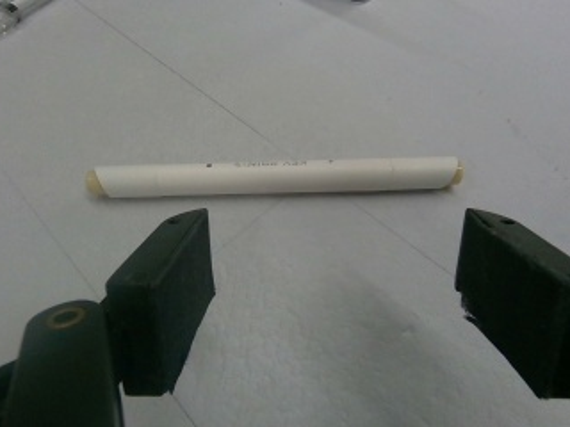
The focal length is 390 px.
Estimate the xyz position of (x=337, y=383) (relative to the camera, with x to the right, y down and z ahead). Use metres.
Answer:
(0.017, 0.053, 0.119)

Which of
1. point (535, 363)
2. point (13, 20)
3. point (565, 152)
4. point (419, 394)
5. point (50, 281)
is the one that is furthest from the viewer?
point (13, 20)

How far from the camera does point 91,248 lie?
0.15m

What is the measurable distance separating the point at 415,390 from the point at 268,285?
59mm

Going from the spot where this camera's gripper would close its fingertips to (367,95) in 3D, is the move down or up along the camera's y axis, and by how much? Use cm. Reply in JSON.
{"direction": "up", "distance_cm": 6.8}

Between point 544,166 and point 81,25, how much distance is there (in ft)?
0.87

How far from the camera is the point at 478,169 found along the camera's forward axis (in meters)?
0.16

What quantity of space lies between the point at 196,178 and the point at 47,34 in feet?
0.54

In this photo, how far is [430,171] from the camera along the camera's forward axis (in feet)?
0.49

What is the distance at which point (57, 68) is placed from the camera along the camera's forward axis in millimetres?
215

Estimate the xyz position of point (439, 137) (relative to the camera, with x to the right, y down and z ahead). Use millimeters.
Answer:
(71, -35, 175)

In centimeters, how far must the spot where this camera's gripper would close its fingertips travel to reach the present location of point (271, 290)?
3.7

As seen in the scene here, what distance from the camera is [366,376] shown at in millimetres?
120

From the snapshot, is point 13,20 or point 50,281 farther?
point 13,20

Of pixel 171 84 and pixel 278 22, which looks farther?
pixel 278 22

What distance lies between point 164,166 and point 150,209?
0.73 inches

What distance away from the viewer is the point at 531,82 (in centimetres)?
19.4

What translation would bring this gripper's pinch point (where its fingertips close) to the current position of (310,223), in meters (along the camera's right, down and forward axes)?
(-0.003, -0.005, 0.040)

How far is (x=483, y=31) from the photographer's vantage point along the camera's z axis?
0.720ft

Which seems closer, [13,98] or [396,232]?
[396,232]

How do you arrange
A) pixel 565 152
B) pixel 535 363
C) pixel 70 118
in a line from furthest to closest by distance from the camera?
pixel 70 118
pixel 565 152
pixel 535 363

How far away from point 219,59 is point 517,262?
7.33 inches

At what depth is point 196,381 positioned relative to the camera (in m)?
0.12

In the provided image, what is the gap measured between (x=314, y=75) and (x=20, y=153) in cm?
14.5

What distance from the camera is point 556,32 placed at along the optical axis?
217 millimetres

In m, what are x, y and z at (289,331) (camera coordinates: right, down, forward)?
(0.002, 0.040, 0.129)

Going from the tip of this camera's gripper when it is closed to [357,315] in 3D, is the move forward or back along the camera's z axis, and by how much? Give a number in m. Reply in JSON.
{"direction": "forward", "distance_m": 0.019}
